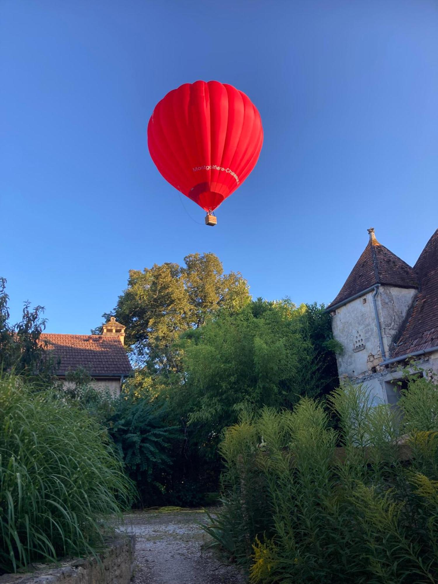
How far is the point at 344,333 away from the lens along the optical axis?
48.1 feet

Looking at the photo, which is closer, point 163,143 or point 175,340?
point 163,143

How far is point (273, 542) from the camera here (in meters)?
3.88

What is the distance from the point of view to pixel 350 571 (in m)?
2.88

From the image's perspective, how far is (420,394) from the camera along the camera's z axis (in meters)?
3.44

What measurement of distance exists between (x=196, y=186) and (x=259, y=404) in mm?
6032

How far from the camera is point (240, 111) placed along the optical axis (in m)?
9.84

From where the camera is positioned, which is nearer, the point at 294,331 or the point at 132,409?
the point at 132,409

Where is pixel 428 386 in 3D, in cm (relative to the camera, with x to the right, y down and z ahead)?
(174, 78, 384)

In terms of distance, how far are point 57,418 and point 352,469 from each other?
237cm

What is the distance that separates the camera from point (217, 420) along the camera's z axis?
12.6 meters

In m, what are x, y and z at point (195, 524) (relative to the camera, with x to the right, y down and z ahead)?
(-0.41, 4.11, 8.20)

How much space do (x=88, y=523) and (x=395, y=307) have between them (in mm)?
11563

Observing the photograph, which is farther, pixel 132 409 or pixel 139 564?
pixel 132 409

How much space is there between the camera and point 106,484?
377 cm

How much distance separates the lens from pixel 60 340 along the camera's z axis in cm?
2070

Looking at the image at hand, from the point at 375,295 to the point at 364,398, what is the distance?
32.9ft

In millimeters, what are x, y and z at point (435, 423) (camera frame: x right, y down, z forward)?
(1504, 917, 3229)

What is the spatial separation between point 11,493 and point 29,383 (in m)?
1.44

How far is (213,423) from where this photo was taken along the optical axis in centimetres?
1283

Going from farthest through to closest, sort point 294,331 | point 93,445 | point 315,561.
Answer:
point 294,331 > point 93,445 > point 315,561

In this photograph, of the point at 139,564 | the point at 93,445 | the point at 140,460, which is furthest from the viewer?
the point at 140,460

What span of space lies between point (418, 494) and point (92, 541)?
2.43 m
